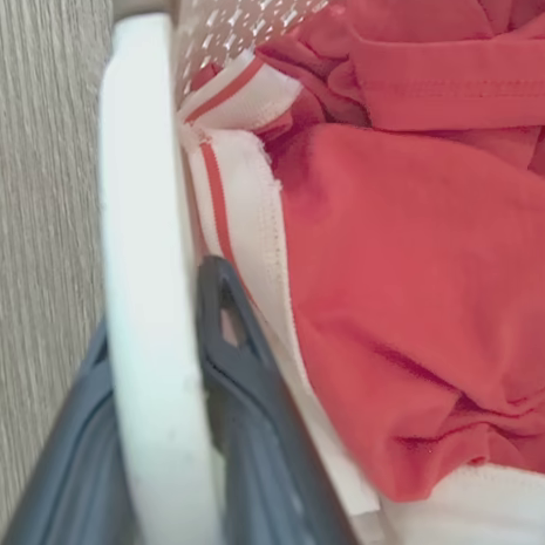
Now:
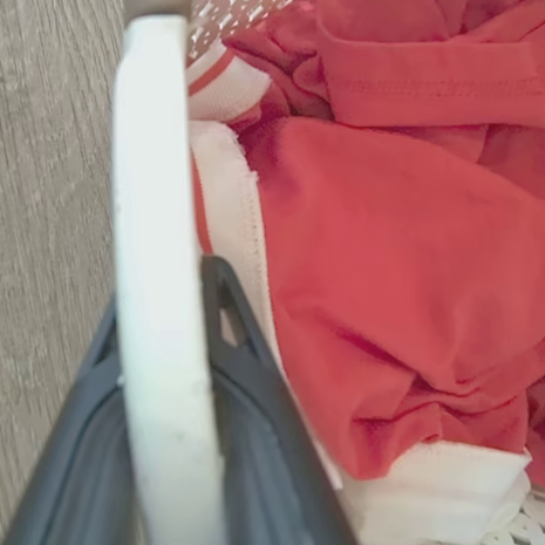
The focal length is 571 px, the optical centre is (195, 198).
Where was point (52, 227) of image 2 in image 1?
hidden
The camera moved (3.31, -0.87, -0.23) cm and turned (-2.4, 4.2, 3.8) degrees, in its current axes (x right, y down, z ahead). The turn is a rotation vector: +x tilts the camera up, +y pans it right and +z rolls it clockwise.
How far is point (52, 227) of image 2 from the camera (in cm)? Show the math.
Match in image 1: hidden, so can't triangulate
Depth ≈ 23.9 cm
